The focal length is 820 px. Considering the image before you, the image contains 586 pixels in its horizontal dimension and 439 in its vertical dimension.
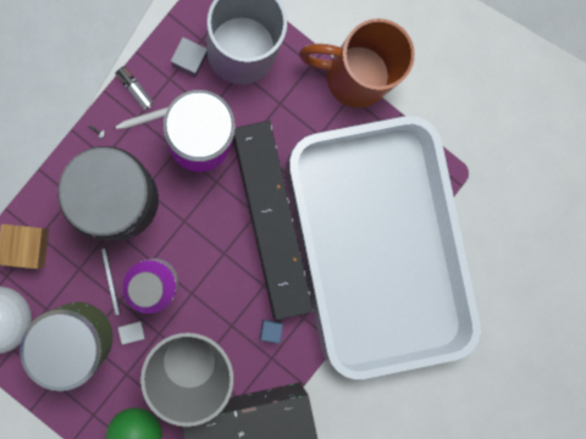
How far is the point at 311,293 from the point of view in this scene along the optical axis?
0.852 metres

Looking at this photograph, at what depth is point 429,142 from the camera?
854 millimetres

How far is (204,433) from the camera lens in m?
0.783

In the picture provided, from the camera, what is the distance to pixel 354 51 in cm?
88.0

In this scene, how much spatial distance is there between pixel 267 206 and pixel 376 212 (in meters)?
0.125

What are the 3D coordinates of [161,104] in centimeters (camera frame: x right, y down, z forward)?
(-14.0, -12.3, 86.0)

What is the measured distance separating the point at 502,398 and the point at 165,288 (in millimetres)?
393

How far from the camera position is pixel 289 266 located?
828mm

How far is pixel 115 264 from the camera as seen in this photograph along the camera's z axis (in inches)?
33.44

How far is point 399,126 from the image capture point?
2.769ft

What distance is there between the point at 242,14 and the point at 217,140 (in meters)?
0.182

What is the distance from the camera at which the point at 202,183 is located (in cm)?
86.2

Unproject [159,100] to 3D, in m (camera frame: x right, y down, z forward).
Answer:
(-0.142, -0.127, 0.859)

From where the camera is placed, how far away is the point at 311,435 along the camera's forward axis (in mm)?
794

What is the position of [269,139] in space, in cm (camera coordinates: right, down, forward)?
(-2.4, -8.1, 82.9)
